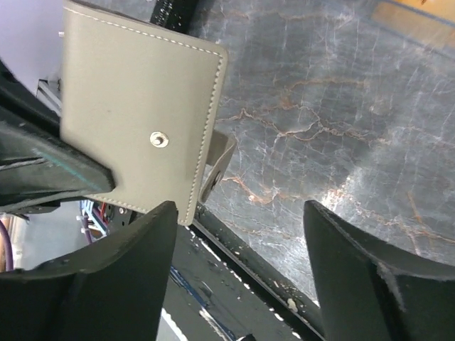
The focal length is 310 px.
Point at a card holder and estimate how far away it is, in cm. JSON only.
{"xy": [145, 72], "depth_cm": 13.8}
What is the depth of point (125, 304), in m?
0.084
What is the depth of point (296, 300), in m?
0.282
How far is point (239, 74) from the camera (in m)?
0.296
